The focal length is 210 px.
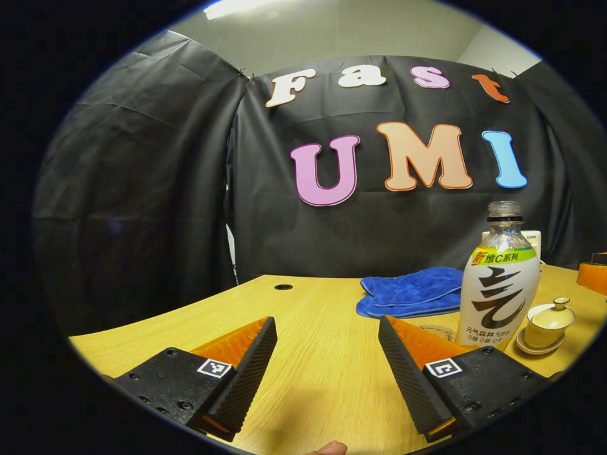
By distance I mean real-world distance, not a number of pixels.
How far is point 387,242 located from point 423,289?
340 millimetres

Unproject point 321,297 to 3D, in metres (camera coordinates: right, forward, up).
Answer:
(0.041, 0.473, -0.199)

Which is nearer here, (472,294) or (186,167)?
(472,294)

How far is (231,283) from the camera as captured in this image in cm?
84.9

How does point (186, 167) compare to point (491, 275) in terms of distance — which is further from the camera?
point (186, 167)

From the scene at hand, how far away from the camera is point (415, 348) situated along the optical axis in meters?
0.084

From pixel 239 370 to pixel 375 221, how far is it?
71.4cm

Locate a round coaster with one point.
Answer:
(437, 330)

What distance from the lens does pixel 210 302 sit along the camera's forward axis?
0.432 metres

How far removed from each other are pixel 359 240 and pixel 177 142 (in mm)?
882

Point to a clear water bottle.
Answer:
(499, 284)

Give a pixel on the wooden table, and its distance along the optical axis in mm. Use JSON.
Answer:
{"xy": [317, 379], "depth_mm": 173}

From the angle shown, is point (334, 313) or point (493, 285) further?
point (334, 313)

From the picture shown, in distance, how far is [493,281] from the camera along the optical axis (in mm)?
80

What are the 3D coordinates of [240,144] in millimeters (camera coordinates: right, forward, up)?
(-301, 835, 432)

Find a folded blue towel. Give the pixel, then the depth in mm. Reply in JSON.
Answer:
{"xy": [411, 291], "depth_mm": 381}

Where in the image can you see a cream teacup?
[549, 322]

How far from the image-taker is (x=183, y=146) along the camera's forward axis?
68.5 cm

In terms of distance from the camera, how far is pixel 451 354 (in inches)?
2.61

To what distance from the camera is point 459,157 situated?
56.4 cm

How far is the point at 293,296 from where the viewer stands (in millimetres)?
489

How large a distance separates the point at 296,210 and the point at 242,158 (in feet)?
1.220
